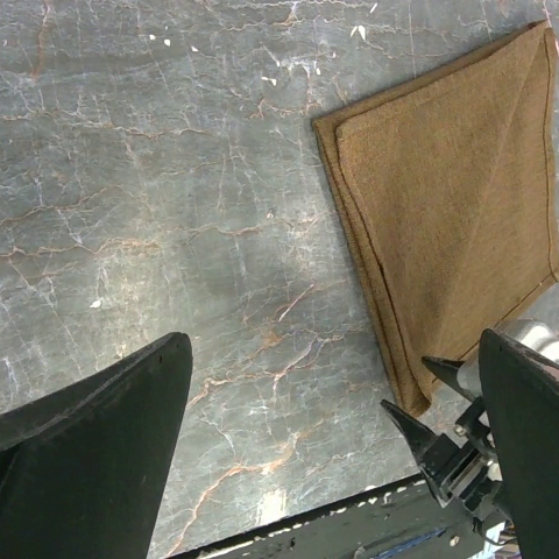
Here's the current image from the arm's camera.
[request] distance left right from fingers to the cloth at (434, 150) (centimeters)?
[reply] Probably 7.2 centimeters to the right.
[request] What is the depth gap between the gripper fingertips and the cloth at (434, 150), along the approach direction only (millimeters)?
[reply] About 217 millimeters.
